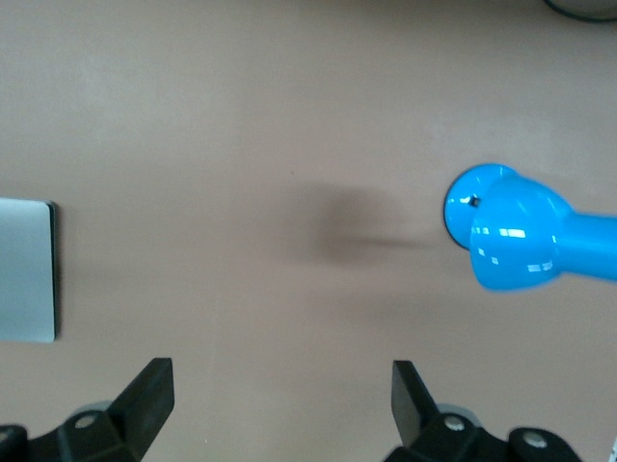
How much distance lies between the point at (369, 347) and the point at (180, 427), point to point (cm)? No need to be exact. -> 34 centimeters
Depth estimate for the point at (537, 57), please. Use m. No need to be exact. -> 0.56 meters
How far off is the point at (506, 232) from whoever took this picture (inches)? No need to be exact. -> 13 inches
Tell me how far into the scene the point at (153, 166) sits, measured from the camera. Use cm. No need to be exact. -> 53 centimeters
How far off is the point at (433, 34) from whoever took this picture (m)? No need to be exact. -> 0.54 meters
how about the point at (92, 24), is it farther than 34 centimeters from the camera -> Yes
